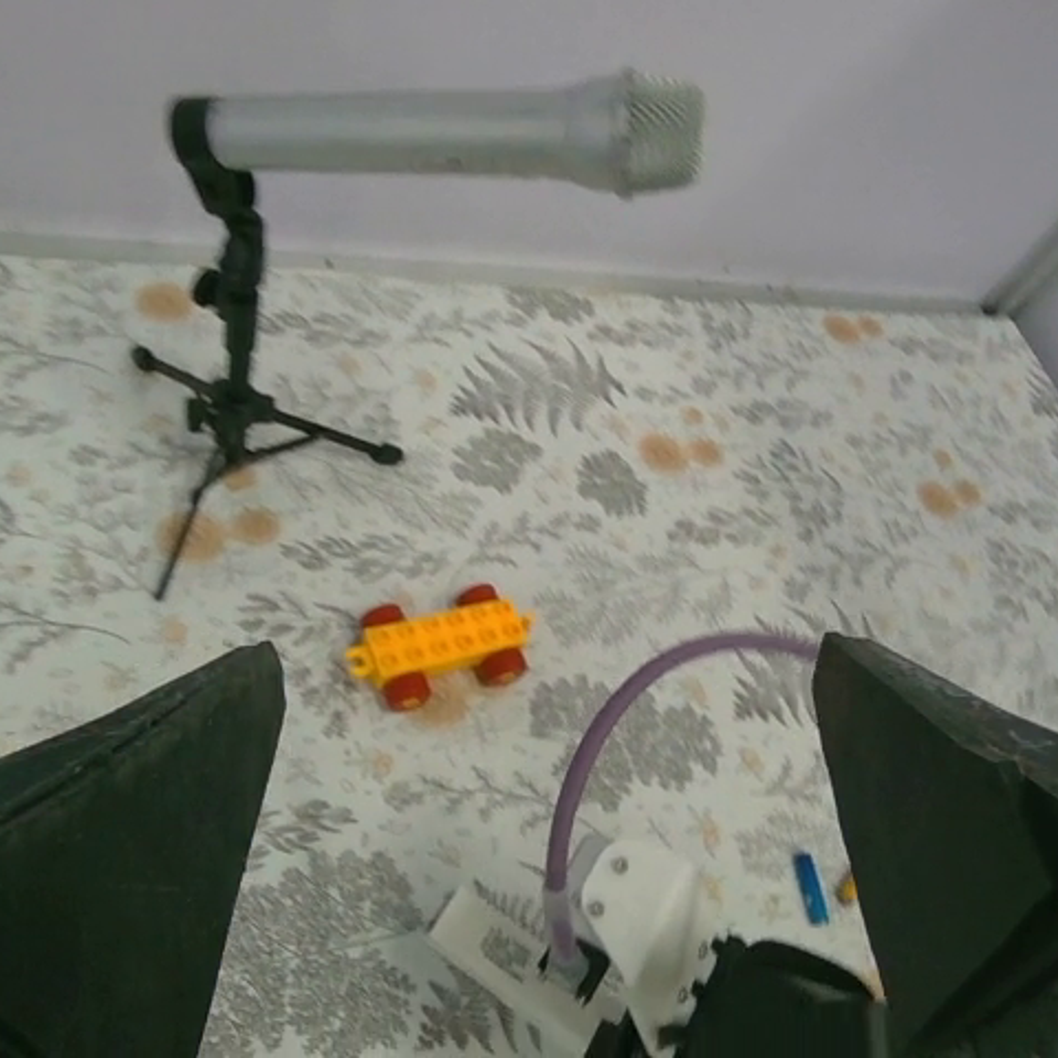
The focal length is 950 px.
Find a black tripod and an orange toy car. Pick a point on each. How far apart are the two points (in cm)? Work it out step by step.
Black tripod: pixel (230, 406), depth ≈ 56.3 cm
Orange toy car: pixel (470, 638), depth ≈ 57.6 cm
Gap in the image plane ≈ 19.9 cm
Depth gap = 57.6 - 56.3 = 1.3 cm
Straight-line distance = √(gap in the image plane² + depth gap²) = √(19.9² + 1.3²) = 19.9 cm
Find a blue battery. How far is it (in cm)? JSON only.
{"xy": [801, 860], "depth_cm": 59.4}
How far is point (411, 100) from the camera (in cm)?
39.4
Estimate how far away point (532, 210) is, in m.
0.783
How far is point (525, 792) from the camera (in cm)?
56.5
